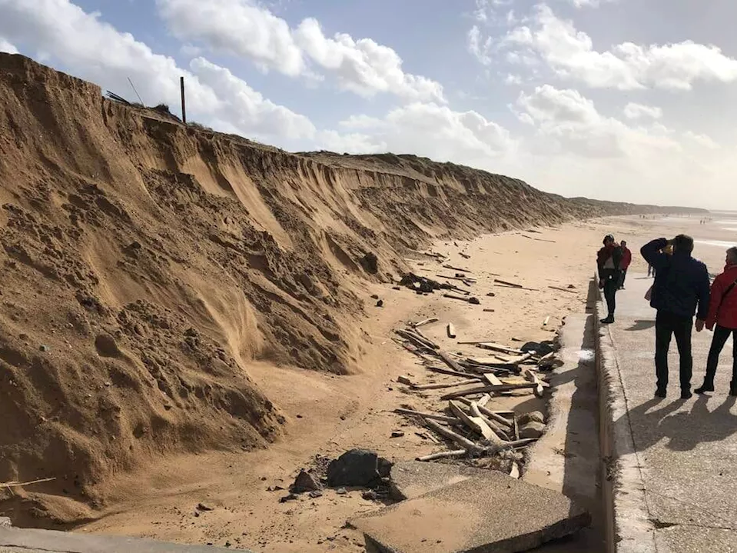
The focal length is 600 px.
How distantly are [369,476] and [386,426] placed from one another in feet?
6.15

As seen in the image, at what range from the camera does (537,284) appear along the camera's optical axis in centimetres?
2083

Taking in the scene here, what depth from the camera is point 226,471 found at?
21.3ft

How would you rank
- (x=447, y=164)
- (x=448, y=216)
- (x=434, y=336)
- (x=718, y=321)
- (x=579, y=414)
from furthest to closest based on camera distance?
(x=447, y=164), (x=448, y=216), (x=434, y=336), (x=579, y=414), (x=718, y=321)

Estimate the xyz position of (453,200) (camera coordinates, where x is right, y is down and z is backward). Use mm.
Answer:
(6414, -5743, -44992)

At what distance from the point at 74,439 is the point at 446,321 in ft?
30.9

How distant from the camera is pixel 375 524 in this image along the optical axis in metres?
4.92

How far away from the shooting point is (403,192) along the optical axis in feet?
122

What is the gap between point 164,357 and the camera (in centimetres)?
743

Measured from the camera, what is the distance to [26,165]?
8.71m

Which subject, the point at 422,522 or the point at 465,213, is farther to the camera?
the point at 465,213

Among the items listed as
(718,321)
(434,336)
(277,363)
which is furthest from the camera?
(434,336)

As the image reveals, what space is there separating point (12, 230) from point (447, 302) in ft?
35.0

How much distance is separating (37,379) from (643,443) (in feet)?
19.2

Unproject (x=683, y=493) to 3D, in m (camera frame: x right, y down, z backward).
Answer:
(2.32, 1.59, -4.31)

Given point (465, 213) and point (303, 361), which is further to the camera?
point (465, 213)

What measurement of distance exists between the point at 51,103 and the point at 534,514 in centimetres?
923

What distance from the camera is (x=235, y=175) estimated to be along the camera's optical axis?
1557 cm

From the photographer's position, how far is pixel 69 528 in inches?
216

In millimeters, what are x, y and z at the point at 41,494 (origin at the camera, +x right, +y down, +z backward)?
(-2979, 1991, -5592)

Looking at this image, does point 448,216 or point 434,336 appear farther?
point 448,216

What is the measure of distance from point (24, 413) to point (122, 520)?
4.75 ft

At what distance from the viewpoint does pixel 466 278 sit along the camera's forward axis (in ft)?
65.1
